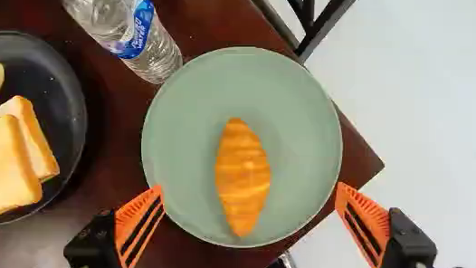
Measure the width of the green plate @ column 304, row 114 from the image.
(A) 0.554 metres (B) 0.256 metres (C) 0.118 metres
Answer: B
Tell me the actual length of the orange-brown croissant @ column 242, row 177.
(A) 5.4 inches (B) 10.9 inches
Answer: A
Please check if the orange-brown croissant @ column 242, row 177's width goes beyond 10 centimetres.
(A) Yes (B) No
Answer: B
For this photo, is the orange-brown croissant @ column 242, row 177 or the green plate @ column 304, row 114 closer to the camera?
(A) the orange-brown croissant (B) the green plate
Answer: A
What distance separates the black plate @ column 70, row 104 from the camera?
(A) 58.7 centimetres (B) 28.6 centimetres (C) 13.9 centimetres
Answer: B
